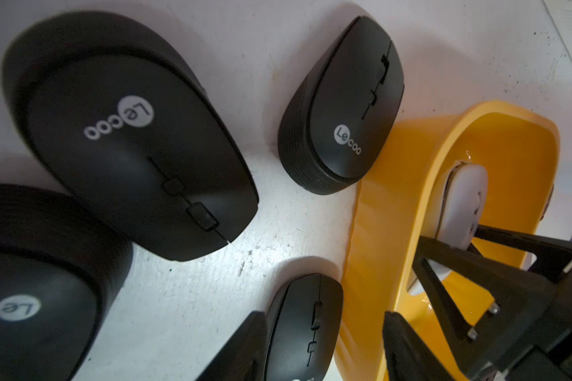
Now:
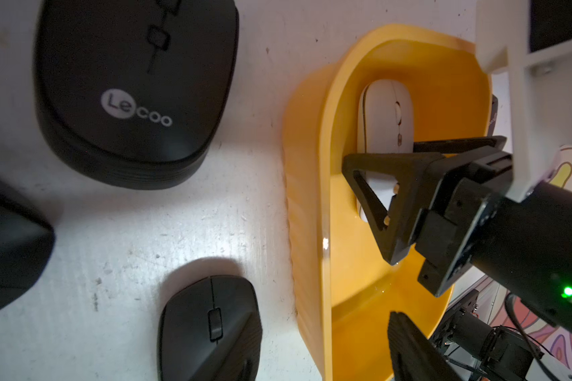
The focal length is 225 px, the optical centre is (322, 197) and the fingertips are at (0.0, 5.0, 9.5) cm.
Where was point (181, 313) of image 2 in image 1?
[296, 297]
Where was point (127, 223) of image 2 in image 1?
[282, 213]
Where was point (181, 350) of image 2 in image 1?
[289, 330]
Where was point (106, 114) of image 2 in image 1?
[333, 139]
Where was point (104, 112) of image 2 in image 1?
[333, 137]
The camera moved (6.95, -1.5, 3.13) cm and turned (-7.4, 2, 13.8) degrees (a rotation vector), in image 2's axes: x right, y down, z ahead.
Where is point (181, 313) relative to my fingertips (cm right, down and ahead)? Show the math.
In image 1: (296, 297)
Lens distortion: small
With the camera's turn undone = (296, 297) rotated by (7.4, -2, -13.8) degrees = (310, 268)
Shift in x = 310 - 181 = 129 px
Pixels from centre = 310 - 322 = -12 px
Depth = (focal length * move right - pixels from centre * move ahead) / shift = (225 * 6.95 - (-12) * 3.13) / 129 = (1563.75 - (-37.56)) / 129 = 1601.31 / 129 = 12.4 cm
Right of the camera: about -7.8 cm
Down from the camera: about 6.0 cm
Offset = (right, down, depth) - fingertips = (-7.8, 6.0, 12.4) - (0.0, 5.0, 9.5) = (-7.8, 1.0, 2.9) cm
Between the fingers? no
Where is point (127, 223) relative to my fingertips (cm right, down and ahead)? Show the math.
In image 1: (282, 213)
Lens distortion: small
With the camera's turn undone = (282, 213) rotated by (7.4, -2, -13.8) degrees = (276, 194)
Shift in x = 276 - 127 = 149 px
Pixels from centre = 276 - 322 = -46 px
Depth = (focal length * move right - pixels from centre * move ahead) / shift = (225 * 6.95 - (-46) * 3.13) / 149 = (1563.75 - (-143.98)) / 149 = 1707.73 / 149 = 11.5 cm
Right of the camera = (x - centre x) * depth / focal length = (127 - 322) * 11.5 / 225 = -10.0 cm
Down from the camera = (y - centre y) * depth / focal length = (223 - 197) * 11.5 / 225 = 1.3 cm
Offset = (right, down, depth) - fingertips = (-10.0, 1.3, 11.5) - (0.0, 5.0, 9.5) = (-10.0, -3.7, 2.0) cm
Between the fingers? no
